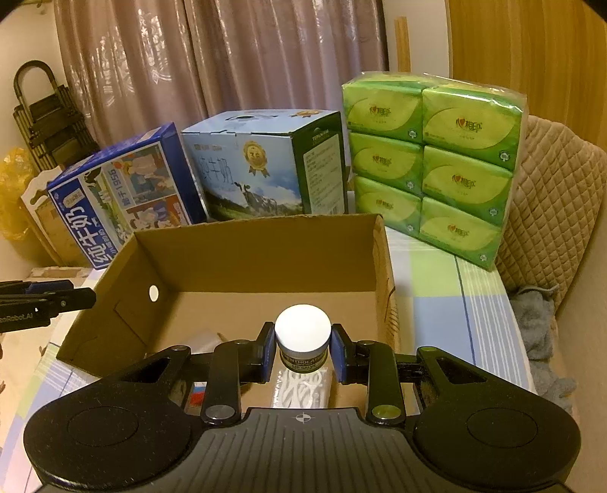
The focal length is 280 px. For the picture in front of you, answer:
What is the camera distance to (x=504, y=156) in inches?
10.12

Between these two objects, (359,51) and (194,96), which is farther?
(194,96)

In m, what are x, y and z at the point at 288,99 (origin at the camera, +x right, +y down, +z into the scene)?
(-0.066, -0.759, 1.169)

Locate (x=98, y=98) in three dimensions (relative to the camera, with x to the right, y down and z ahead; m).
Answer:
(-1.259, -1.012, 1.185)

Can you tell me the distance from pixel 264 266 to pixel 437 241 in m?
0.269

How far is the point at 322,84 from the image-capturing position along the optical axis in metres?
1.083

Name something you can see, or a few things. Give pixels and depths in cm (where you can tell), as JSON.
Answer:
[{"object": "trolley", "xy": [45, 114]}, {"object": "white packet", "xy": [299, 390], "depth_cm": 27.6}, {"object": "grey cloth", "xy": [538, 325], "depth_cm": 49.7}, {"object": "small white-lidded jar", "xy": [303, 334], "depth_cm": 13.1}]

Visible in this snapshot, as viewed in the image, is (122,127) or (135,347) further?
(122,127)

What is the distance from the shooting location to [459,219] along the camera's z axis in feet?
1.178

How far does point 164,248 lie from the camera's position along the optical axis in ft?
1.192

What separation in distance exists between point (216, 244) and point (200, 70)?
1.166 meters

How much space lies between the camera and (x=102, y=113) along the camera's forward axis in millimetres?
1259

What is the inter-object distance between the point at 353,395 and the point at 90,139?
2.100m

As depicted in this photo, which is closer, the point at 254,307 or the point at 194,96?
the point at 254,307

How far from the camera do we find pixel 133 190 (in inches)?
16.46

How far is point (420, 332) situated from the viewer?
325 millimetres

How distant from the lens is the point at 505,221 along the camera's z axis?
31.2 centimetres

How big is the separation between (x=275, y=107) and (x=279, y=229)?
3.838 ft
